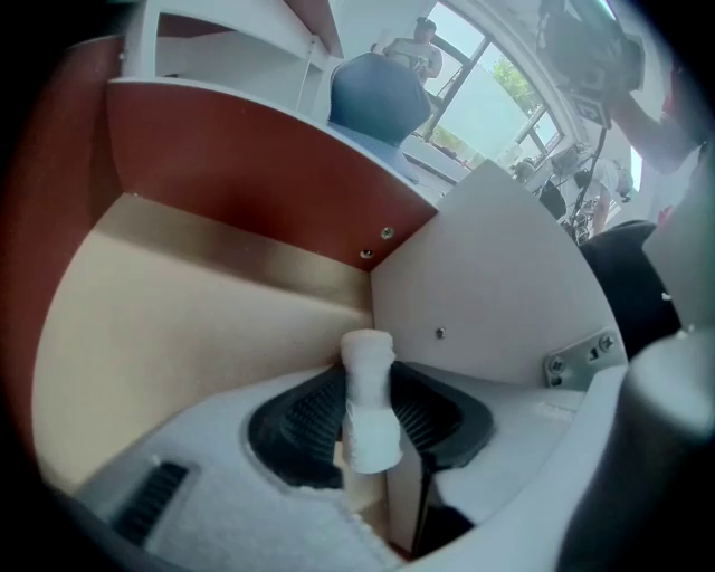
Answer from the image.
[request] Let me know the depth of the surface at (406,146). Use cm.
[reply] 208.8 cm
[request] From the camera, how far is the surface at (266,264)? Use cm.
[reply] 13.4 cm
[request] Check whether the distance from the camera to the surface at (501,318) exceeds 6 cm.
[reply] yes
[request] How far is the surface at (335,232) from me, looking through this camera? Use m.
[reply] 0.146 m
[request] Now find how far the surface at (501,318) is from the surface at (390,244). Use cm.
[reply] 11.4 cm
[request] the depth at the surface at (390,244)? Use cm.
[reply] 16.1 cm
